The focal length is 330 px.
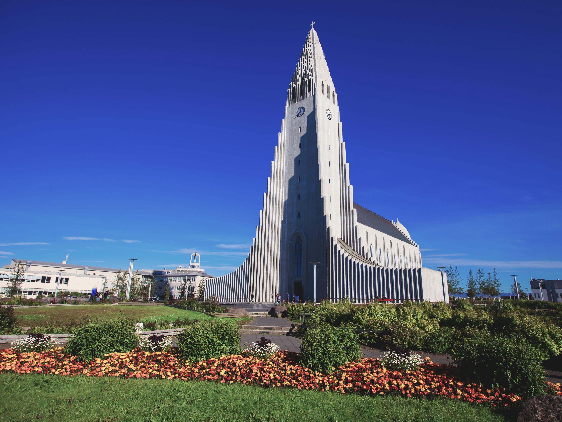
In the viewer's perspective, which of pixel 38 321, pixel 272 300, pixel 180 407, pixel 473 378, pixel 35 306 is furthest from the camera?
pixel 272 300

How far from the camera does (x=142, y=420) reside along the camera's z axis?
204 inches

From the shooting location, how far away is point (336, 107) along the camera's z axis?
175 feet

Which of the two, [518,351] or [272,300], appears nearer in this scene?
[518,351]

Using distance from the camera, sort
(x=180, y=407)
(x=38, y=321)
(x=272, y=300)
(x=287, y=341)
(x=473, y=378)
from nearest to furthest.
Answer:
(x=180, y=407), (x=473, y=378), (x=287, y=341), (x=38, y=321), (x=272, y=300)

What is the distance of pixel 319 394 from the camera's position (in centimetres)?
651

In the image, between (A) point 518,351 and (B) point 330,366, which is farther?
(B) point 330,366

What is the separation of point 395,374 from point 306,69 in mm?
53858

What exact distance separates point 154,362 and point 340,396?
4852mm

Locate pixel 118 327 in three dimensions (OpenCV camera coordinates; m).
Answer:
(-4.60, 3.32, 9.34)

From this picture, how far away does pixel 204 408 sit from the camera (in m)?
5.65

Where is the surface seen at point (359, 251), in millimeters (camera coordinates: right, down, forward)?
(10297, 5291, 42297)

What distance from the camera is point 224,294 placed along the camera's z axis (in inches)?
2017

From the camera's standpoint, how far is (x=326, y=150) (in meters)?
47.9

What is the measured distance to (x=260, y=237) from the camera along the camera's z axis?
48152 mm

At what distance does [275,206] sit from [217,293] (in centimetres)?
1706

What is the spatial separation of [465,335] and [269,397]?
863 cm

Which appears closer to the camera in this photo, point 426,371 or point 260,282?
point 426,371

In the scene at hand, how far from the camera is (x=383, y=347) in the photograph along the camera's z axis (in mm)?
12076

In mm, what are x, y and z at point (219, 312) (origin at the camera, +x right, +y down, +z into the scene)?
(-4373, 7170, 23204)

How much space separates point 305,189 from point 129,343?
4005 cm

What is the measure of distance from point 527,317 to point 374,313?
18.3ft

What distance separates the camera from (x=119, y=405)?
5741 mm
